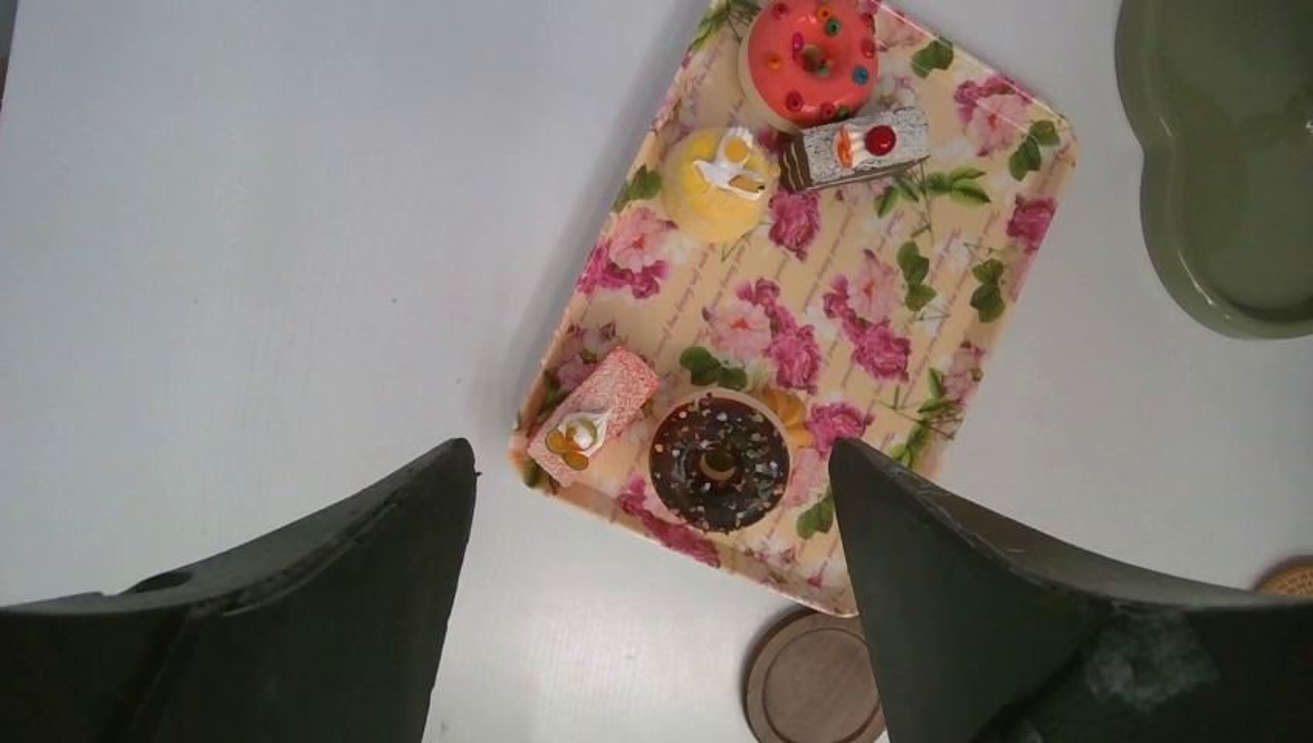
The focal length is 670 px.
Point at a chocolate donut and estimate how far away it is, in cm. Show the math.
Location: (717, 457)
Endpoints: (671, 413), (768, 510)
Apparent span = sqrt((768 - 671)^2 + (510 - 413)^2) = 137 px
True span ≈ 6.5 cm
Depth = focal length * true span / apparent span = 670 * 6.5 / 137 = 31.8 cm
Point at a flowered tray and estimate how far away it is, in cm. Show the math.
Location: (836, 316)
Endpoints: (615, 203), (981, 370)
Apparent span = sqrt((981 - 615)^2 + (370 - 203)^2) = 402 px
True span ≈ 21.4 cm
Depth = focal length * true span / apparent span = 670 * 21.4 / 402 = 35.7 cm
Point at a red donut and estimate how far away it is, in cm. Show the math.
Location: (809, 65)
Endpoints: (739, 65), (877, 65)
Apparent span = 877 - 739 = 138 px
True span ≈ 6.5 cm
Depth = focal length * true span / apparent span = 670 * 6.5 / 138 = 31.6 cm
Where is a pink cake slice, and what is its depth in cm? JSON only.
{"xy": [621, 383], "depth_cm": 30.0}
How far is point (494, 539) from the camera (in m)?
0.331
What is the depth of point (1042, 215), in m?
0.358
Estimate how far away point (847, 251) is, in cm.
34.9
